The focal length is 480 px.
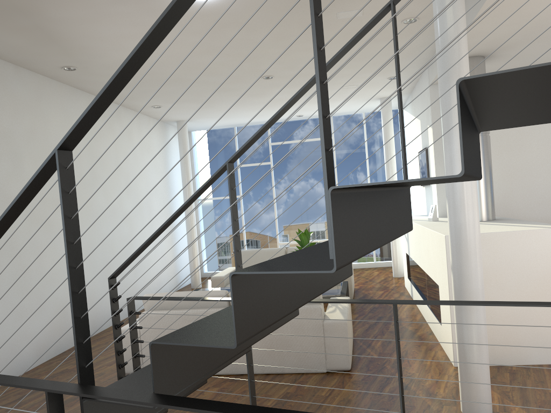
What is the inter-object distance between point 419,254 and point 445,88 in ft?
7.27

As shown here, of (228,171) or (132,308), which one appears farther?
(132,308)

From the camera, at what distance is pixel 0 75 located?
3632mm

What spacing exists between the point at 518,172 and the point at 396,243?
2.08 m

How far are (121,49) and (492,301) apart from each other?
3.18m

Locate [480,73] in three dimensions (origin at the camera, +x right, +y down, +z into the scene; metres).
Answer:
(1.68, -1.19, 3.91)

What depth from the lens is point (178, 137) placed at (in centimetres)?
681

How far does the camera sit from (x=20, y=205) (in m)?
1.36

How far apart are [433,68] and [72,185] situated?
4120mm

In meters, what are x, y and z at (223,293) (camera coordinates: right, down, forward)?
(-0.36, 0.51, 3.27)

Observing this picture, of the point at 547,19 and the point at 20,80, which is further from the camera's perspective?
the point at 20,80

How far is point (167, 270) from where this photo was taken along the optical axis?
21.3 feet

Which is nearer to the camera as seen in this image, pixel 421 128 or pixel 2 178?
pixel 2 178

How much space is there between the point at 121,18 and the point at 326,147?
265cm

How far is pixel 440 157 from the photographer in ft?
16.0

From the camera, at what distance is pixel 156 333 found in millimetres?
3300

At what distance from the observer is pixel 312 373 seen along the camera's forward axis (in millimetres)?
3135

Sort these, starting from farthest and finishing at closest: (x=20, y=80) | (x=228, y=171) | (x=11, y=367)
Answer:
(x=20, y=80)
(x=11, y=367)
(x=228, y=171)

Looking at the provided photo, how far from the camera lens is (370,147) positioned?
7.41 metres

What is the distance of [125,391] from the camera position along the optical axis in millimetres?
1173

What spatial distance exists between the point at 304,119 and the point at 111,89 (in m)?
6.50

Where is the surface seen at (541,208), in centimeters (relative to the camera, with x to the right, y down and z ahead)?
(252, -10, 452)

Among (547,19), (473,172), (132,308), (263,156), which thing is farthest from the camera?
(263,156)
